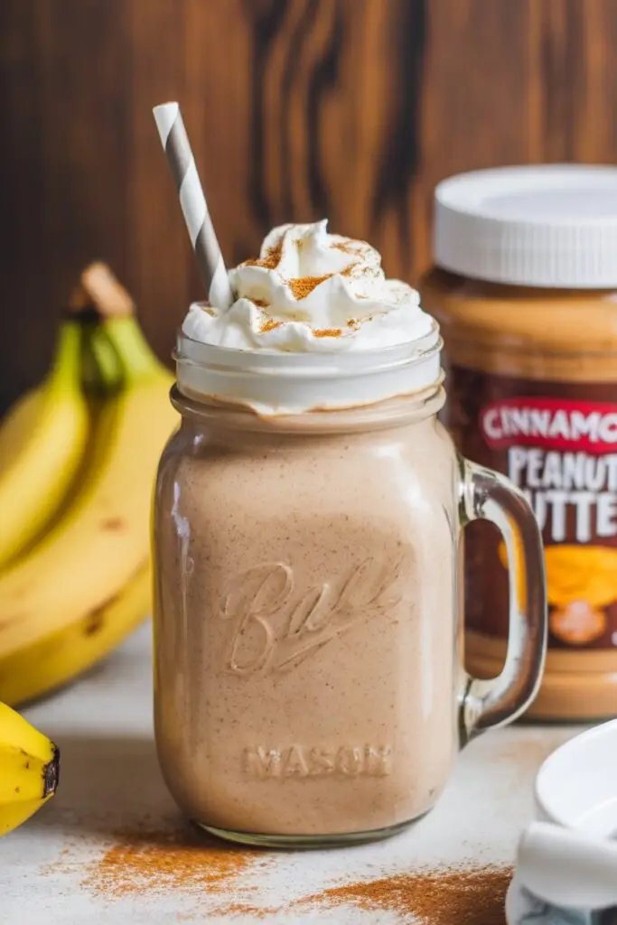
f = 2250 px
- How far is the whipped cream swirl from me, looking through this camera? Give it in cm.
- Roughly 58.2 centimetres
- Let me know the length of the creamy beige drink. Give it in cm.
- Roughly 16.1 centimetres
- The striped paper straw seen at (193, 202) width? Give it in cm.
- Roughly 0.6 centimetres
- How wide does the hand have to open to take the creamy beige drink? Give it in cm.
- Roughly 9.8 centimetres
